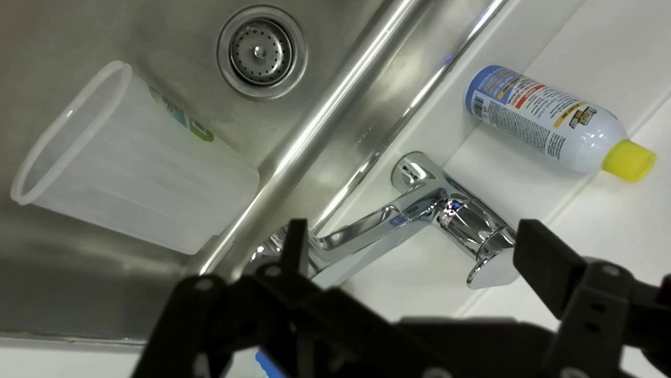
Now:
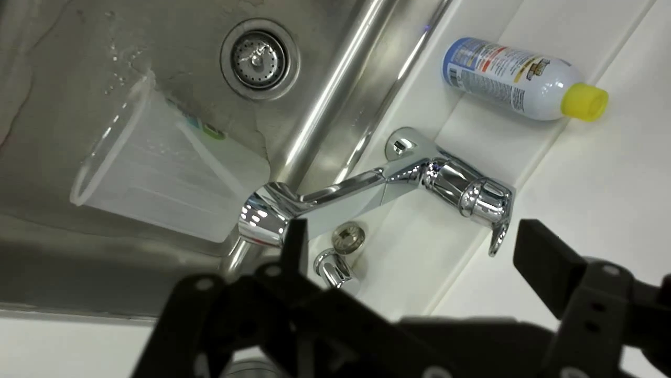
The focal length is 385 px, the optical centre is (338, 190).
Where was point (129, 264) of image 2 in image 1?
[78, 267]
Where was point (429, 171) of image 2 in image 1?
[446, 209]
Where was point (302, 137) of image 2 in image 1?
[298, 145]
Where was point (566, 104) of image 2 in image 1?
[609, 160]
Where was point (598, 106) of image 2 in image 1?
[643, 168]
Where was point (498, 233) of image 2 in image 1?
hidden
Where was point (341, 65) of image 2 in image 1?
[352, 72]
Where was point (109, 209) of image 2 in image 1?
[62, 212]
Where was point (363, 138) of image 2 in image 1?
[368, 159]
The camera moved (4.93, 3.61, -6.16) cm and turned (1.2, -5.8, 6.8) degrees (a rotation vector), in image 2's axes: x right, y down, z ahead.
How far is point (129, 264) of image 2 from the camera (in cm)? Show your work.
Match in image 1: (78, 267)
Lens distortion: small
With the camera's turn undone = (78, 267) rotated by (-1.2, 5.8, -6.8) degrees = (141, 297)
Disparity in y = 297 - 264 = 33 px
Pixels from centre = 297 - 190 = 107 px
Depth = (focal length * move down - pixels from centre * move ahead) / disparity = (385 * 3.61 - 107 * (-6.16)) / 33 = (1389.85 - (-659.12)) / 33 = 2048.97 / 33 = 62.1 cm
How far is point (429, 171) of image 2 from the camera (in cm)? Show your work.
Match in image 1: (446, 209)
Lens distortion: small
With the camera's turn undone = (446, 209) rotated by (-1.2, 5.8, -6.8) degrees = (492, 202)
Disparity in x = 492 - 429 = 63 px
Pixels from centre = 492 - 338 = 154 px
Depth = (focal length * move right - pixels from centre * move ahead) / disparity = (385 * 4.93 - 154 * (-6.16)) / 63 = (1898.05 - (-948.64)) / 63 = 2846.69 / 63 = 45.2 cm
